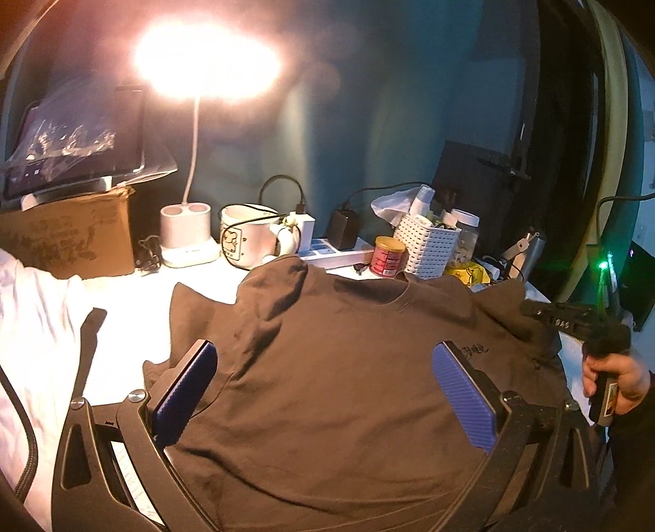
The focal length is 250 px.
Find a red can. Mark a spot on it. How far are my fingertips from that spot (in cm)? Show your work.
Where the fingertips would meet: pixel (325, 336), depth ≈ 13.1 cm
Red can: pixel (387, 255), depth ≈ 43.8 cm
Forward = object depth - fingertip depth = 43.8 - 13.1 = 30.7 cm
Right of the fingertips ≈ 11.1 cm
Down from the fingertips ≈ -6.2 cm
Straight-line distance = √(forward² + right² + down²) = √(30.7² + 11.1² + (-6.2)²) = 33.2 cm
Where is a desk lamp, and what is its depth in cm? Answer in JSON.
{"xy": [240, 73], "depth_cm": 24.1}
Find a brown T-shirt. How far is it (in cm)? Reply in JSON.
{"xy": [324, 420], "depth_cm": 19.6}
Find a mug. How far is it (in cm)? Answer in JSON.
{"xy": [249, 244], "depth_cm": 37.3}
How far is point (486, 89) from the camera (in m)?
0.42
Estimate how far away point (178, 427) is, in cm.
6.4
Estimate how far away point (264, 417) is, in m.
0.18
